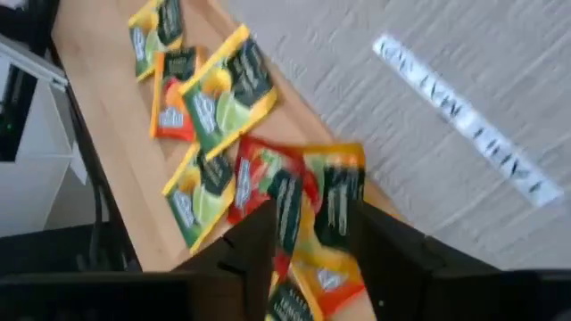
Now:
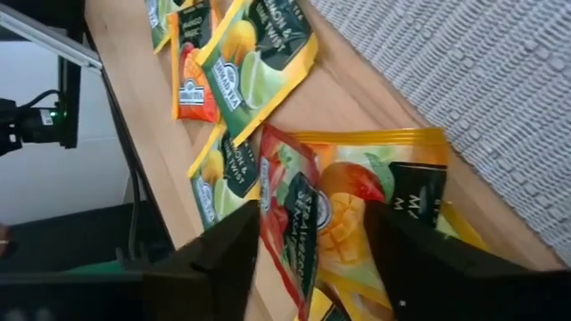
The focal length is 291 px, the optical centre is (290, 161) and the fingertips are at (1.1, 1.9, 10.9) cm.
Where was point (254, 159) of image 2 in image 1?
[230, 164]
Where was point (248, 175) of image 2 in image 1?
[223, 177]
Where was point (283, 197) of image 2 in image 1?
[266, 186]
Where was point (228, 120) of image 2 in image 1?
[204, 140]
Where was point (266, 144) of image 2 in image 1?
[245, 151]
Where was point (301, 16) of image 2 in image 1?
[266, 74]
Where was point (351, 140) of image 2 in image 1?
[307, 150]
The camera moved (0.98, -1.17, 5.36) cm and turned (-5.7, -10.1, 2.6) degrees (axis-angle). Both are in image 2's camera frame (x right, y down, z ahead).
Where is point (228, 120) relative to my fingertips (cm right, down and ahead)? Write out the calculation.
Match in image 1: (204, 140)
Lens distortion: small
Corrected for the turn = (204, 140) rotated by (5.7, 10.1, -2.6) degrees = (255, 115)
Disparity in x = 255 − 228 = 27 px
Pixels from centre = 255 − 290 = -35 px
Depth = (focal length × move right − pixels from centre × move ahead) / disparity = (291 × 0.98 − (-35) × 5.36) / 27 = (285.18 − (-187.6)) / 27 = 472.78 / 27 = 17.5 cm
Right of the camera = (x − centre x) × depth / focal length = (228 − 290) × 17.5 / 291 = -3.7 cm
Down from the camera = (y − centre y) × depth / focal length = (120 − 161) × 17.5 / 291 = -2.5 cm
From the fingertips = (right, down, depth) − fingertips = (-3.7, -2.5, 17.5) − (1.1, 1.9, 10.9) = (-4.8, -4.4, 6.6) cm
Between the fingers? no
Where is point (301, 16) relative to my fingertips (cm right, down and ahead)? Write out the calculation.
Match in image 1: (266, 74)
Lens distortion: small
Corrected for the turn = (266, 74) rotated by (5.7, 10.1, -2.6) degrees = (313, 41)
Disparity in y = 41 − 16 = 25 px
Pixels from centre = 41 − 161 = -120 px
Depth = (focal length × move down − pixels from centre × move ahead) / disparity = (291 × (-1.17) − (-120) × 5.36) / 25 = (-340.47 − (-643.2)) / 25 = 302.73 / 25 = 12.1 cm
Right of the camera = (x − centre x) × depth / focal length = (301 − 290) × 12.1 / 291 = 0.5 cm
Down from the camera = (y − centre y) × depth / focal length = (16 − 161) × 12.1 / 291 = -6.0 cm
From the fingertips = (right, down, depth) − fingertips = (0.5, -6.0, 12.1) − (1.1, 1.9, 10.9) = (-0.6, -7.9, 1.2) cm
Between the fingers? no
